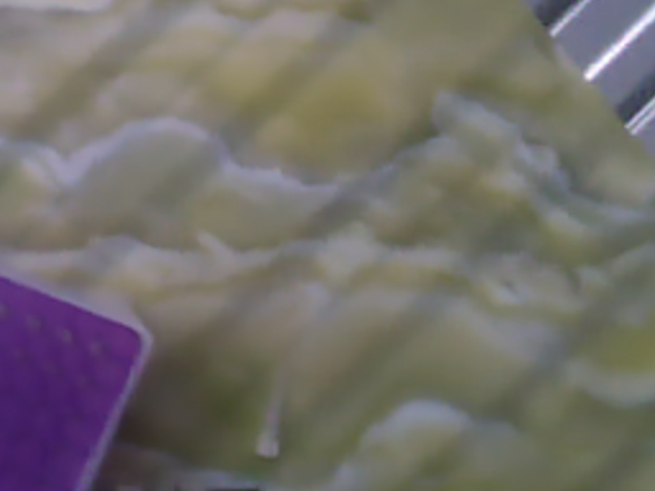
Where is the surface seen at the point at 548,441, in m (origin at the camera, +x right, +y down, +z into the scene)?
(0.067, 0.060, 0.373)

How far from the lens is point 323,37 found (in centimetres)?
33.8

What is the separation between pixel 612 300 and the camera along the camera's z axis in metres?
0.373

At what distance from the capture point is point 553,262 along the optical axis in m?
0.366

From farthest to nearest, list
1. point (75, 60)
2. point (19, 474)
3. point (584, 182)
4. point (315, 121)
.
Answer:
point (584, 182) > point (315, 121) > point (75, 60) > point (19, 474)

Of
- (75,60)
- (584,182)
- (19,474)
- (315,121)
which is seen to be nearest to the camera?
(19,474)

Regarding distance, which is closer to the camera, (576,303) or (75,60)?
(75,60)

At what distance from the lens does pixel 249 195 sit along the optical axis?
33.8 centimetres

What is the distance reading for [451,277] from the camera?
35.8cm

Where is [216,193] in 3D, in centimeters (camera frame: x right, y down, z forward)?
(-3.2, -1.5, 33.6)

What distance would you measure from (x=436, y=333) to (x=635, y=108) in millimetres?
92

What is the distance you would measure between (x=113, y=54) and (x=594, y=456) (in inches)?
7.64

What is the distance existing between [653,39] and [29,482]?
0.227m

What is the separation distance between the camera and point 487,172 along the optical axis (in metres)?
0.357

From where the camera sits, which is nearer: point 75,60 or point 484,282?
point 75,60

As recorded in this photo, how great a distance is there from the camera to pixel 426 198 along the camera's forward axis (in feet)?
1.157

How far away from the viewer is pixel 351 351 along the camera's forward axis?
35.3 centimetres

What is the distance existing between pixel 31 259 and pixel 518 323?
0.489ft

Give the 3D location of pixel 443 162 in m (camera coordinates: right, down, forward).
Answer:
(0.035, -0.025, 0.353)

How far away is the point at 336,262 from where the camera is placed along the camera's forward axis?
13.70 inches

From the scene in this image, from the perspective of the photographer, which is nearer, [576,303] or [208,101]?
[208,101]

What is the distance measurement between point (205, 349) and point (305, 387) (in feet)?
0.108

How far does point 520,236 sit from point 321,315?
66 millimetres
